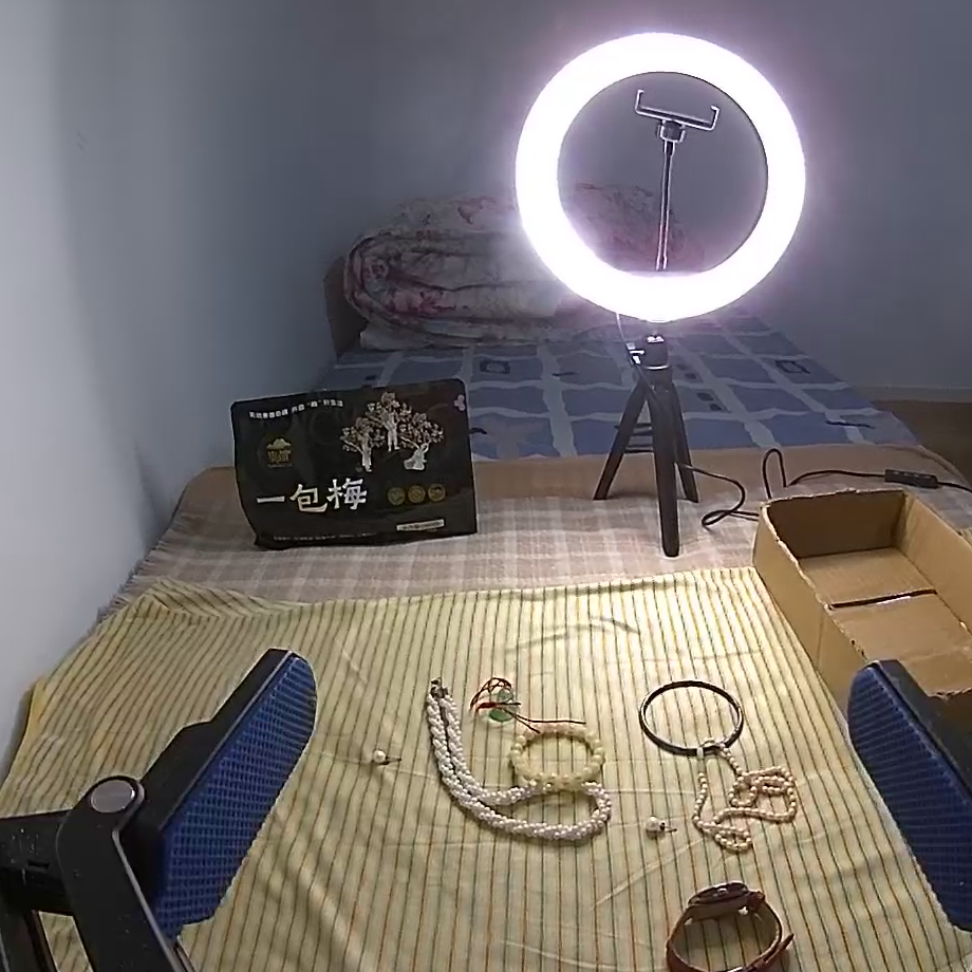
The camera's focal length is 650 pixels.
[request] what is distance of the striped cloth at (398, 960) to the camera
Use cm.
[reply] 25.7
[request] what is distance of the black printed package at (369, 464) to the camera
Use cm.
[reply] 60.5
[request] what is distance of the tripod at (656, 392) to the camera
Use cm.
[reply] 60.9
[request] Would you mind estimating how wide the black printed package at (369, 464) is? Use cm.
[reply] 14.6
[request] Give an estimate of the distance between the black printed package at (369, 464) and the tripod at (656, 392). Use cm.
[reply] 28.3
